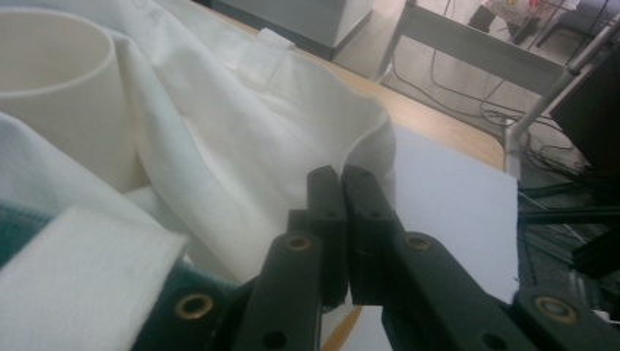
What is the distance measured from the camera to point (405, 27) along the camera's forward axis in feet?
4.995

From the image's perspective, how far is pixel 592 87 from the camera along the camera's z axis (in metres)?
1.397

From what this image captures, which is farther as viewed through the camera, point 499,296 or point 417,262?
point 499,296

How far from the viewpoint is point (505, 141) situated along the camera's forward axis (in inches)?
61.78

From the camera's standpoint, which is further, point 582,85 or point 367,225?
point 582,85

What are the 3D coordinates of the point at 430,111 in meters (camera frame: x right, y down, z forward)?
(0.160, -0.084, 0.416)

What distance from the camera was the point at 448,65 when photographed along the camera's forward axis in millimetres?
2030

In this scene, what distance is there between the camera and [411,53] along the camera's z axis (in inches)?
79.13

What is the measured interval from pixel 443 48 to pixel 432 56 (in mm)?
537

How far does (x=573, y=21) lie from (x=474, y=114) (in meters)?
1.926

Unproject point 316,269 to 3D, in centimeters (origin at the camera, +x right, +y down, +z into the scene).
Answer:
(0.2, 1.8, 6.3)

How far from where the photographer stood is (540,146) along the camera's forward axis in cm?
162.4

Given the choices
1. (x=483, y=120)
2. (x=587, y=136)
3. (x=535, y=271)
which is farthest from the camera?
(x=483, y=120)

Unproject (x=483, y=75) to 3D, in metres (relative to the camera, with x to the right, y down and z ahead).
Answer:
(1.137, -0.657, 2.054)

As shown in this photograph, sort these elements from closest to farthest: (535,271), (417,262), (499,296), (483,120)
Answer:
(417,262) < (499,296) < (535,271) < (483,120)

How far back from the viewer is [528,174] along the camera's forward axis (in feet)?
4.801

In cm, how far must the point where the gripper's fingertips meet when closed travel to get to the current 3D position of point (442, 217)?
19.0

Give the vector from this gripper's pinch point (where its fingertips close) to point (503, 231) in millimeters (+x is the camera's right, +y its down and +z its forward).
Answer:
(160, 40, 160)

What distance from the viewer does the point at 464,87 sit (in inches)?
74.26

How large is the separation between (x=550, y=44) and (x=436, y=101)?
1739 millimetres

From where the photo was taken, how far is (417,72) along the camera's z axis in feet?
6.115

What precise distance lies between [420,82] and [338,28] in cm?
56.2

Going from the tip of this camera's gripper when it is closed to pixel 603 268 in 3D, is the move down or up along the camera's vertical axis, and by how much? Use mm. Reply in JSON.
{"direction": "down", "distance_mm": 321}

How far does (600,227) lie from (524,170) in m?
0.366

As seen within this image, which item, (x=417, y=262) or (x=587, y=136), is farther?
(x=587, y=136)

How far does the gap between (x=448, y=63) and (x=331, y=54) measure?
850 mm

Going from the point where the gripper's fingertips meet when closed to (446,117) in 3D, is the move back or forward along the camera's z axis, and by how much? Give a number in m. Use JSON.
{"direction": "forward", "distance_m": 0.304}
